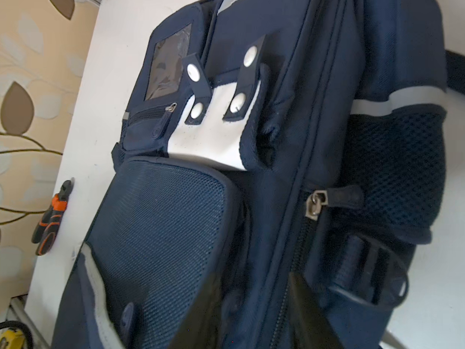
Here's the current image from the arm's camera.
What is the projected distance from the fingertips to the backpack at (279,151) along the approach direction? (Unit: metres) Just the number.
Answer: 0.075
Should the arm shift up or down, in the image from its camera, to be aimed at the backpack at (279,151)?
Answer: up
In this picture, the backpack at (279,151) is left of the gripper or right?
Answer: right
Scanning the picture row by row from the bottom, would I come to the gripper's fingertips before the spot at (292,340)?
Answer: no
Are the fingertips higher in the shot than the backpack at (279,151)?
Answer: no
